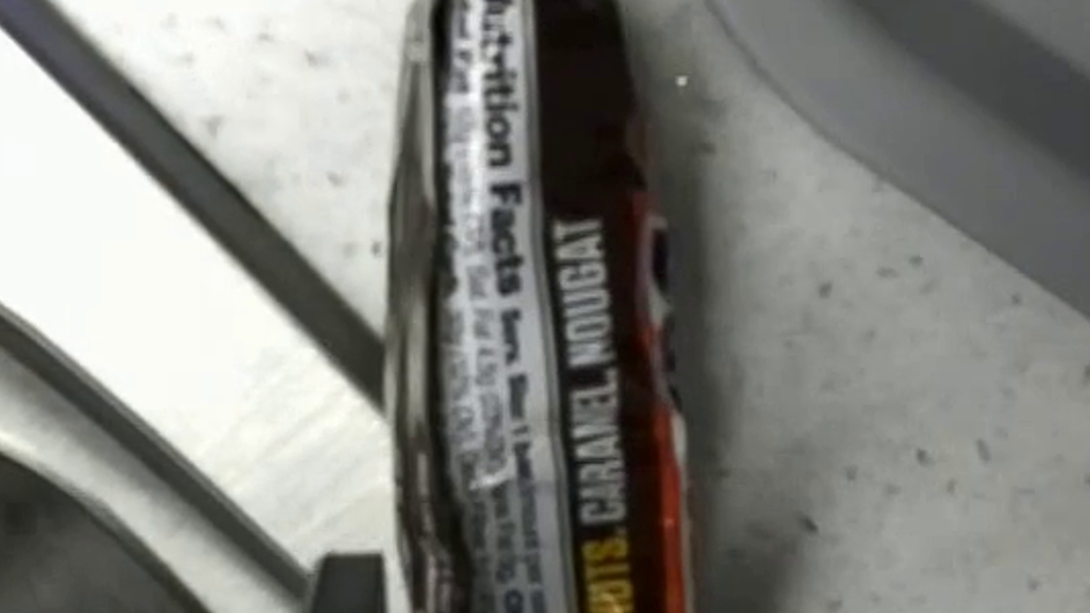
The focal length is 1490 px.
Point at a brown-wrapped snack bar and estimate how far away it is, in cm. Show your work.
Location: (526, 293)
Opposite edges: (388, 384), (667, 359)
Span in pixels = √((667 - 388)² + (384 - 359)²) = 280 px
Actual span ≈ 3.2 cm
Depth = focal length · actual span / span in pixels = 1490 · 3.2 / 280 = 17.0 cm
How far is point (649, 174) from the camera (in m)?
0.16
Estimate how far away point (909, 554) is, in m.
0.20
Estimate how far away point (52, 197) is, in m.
0.19
